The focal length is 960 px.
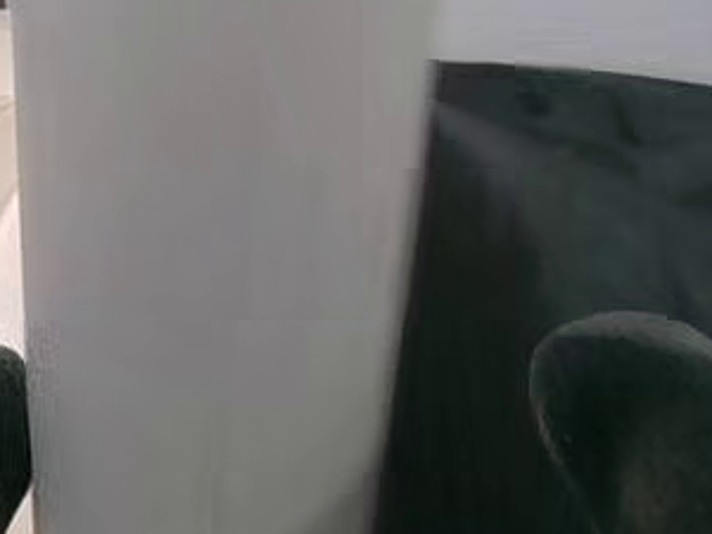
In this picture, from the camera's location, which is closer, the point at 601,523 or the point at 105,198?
the point at 105,198

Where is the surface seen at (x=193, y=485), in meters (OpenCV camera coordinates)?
(-0.013, 0.017, 0.074)

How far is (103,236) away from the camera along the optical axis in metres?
0.066

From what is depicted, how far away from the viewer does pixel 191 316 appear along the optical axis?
68 mm

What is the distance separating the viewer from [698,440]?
0.076m

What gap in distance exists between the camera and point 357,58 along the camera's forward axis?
63mm

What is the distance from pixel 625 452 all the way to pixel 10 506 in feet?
0.169

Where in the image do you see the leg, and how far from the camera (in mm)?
(212, 259), 66 mm

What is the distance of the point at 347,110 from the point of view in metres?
0.065

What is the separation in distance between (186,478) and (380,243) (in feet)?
0.077

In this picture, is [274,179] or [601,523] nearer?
[274,179]

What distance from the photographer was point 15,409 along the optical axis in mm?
79

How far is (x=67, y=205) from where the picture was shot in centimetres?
6.7

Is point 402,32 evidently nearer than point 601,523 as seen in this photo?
Yes

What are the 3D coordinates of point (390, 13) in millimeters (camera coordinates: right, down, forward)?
(2, -17, 64)

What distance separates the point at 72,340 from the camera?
0.072m

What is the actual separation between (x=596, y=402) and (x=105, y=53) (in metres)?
0.053
